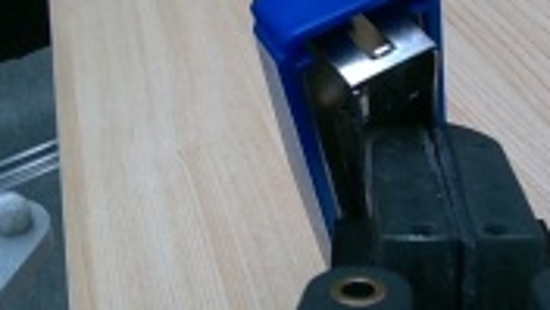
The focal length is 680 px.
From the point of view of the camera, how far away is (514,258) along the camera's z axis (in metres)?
0.076

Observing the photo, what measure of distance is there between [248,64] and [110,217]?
0.097m

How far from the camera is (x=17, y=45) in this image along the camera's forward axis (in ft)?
4.589

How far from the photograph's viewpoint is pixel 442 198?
0.282ft

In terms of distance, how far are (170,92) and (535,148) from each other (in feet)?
0.560

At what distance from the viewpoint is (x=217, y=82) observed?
1.053 ft

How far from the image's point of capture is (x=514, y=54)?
274 mm

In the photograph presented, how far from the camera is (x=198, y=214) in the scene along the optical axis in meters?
0.263

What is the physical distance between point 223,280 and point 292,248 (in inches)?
1.00

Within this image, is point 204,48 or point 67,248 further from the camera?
point 204,48

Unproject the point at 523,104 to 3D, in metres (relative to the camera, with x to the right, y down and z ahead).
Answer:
(0.096, -0.019, 0.252)

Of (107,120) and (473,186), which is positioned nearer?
(473,186)

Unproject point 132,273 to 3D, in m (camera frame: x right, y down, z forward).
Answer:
(-0.049, 0.042, 0.252)

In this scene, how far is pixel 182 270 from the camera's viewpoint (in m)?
0.245

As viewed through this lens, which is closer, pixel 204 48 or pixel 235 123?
pixel 235 123

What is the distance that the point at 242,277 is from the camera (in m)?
0.235

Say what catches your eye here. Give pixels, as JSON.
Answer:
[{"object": "raised blue lid", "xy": [345, 20]}]

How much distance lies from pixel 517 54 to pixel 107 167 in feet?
0.588
